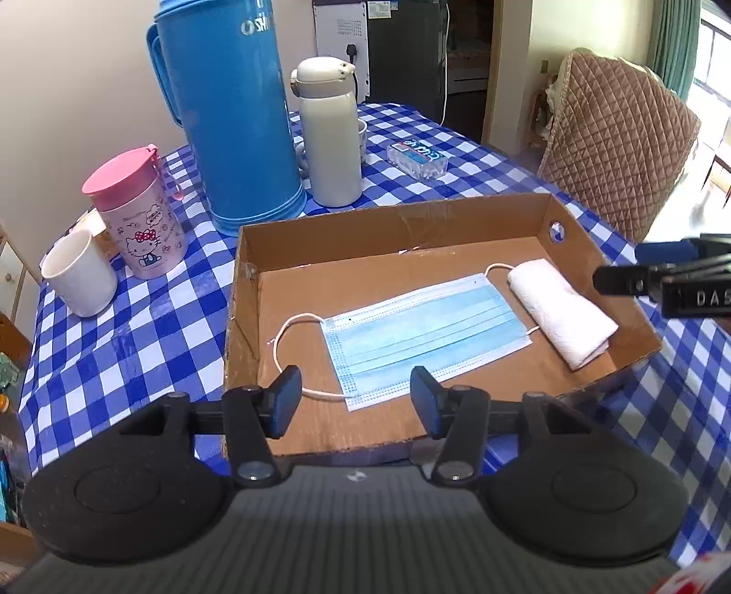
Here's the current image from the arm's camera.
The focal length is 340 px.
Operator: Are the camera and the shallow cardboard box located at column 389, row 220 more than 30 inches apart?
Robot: no
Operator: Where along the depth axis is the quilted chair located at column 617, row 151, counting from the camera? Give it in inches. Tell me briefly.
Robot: 26.3 inches from the camera.
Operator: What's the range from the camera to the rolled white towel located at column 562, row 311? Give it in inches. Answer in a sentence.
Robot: The depth is 10.6 inches.
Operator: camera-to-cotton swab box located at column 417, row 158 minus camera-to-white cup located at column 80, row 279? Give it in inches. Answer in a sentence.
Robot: It's 6.5 inches deeper.
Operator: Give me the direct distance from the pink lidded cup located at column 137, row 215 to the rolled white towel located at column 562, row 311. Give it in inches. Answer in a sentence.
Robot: It comes to 17.2 inches.
